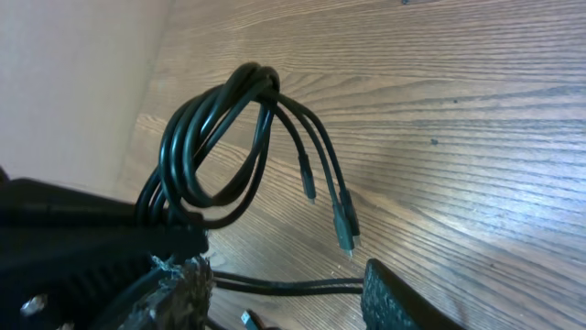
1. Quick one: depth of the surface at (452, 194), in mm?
250 mm
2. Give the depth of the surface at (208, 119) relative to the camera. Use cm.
11.6 cm
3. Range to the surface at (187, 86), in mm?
631 mm
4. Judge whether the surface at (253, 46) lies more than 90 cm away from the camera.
No
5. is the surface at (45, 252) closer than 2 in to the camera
No
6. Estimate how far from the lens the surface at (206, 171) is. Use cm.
51.1 cm
